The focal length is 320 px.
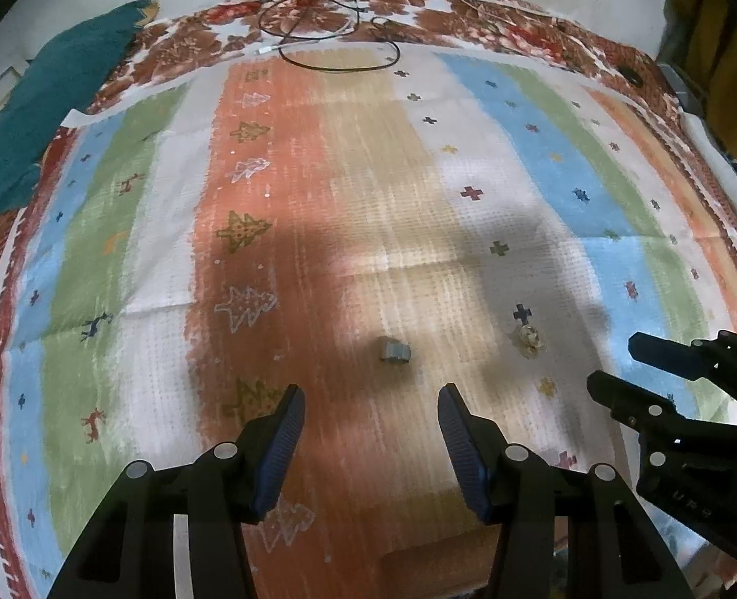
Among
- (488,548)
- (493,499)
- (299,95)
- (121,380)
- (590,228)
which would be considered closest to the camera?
(493,499)

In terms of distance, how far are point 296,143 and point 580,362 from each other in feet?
1.01

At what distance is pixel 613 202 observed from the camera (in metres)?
0.27

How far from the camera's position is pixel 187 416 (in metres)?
0.16

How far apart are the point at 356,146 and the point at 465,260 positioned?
14.8 cm

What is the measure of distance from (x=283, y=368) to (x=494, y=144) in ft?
0.97

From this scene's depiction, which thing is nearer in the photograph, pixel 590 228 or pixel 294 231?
pixel 294 231

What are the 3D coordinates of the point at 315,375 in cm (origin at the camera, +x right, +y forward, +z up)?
(-3.2, 18.4, -4.5)

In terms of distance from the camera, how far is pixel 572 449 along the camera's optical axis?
16.9 centimetres

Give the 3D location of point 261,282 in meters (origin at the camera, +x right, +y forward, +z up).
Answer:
(-0.073, 0.208, 0.012)

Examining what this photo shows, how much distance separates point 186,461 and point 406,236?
0.709ft

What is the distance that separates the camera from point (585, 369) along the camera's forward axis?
7.56 inches

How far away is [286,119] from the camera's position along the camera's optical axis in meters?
0.29

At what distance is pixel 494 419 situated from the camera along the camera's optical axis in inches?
7.04

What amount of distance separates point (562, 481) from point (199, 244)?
256mm

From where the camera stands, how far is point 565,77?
1.437 ft

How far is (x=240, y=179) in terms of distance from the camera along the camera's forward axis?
0.809ft

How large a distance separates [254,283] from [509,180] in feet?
0.80

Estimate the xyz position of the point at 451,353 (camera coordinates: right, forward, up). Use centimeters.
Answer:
(5.3, 19.6, -3.4)

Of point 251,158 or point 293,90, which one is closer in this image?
point 251,158

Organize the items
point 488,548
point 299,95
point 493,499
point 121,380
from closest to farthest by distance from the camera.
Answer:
1. point 493,499
2. point 488,548
3. point 121,380
4. point 299,95

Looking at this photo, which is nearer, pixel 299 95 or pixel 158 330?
pixel 158 330

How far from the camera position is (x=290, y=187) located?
0.805ft
